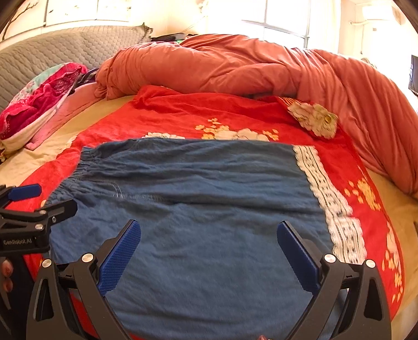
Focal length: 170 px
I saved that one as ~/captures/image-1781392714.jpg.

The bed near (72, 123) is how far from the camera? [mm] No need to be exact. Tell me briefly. I'd estimate 512 mm.
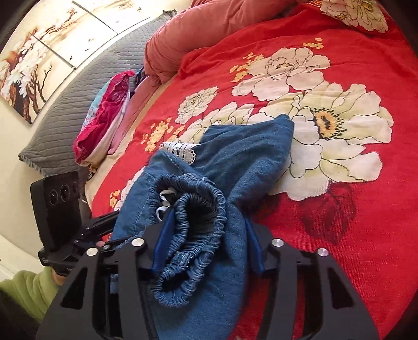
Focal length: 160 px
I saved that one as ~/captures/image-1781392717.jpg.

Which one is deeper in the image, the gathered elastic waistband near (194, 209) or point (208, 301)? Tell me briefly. The gathered elastic waistband near (194, 209) lies farther out.
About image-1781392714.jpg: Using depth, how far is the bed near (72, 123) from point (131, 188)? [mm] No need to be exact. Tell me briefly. That's roughly 567 mm.
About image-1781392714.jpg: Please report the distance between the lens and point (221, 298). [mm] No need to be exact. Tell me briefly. I'd say 125 mm.
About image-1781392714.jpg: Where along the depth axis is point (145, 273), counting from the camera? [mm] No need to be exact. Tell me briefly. 138 mm from the camera.
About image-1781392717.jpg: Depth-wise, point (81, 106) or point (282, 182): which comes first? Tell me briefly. Should be point (282, 182).
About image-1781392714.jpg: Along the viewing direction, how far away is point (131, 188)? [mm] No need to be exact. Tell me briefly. Estimated at 242 mm.
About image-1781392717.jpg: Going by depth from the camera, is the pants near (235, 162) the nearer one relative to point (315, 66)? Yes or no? Yes
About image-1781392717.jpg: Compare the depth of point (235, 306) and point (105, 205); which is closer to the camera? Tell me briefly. Looks like point (235, 306).
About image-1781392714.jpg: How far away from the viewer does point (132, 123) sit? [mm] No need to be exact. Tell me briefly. That's 442 mm.
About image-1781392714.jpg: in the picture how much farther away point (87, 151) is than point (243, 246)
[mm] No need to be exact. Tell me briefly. Roughly 108 mm.
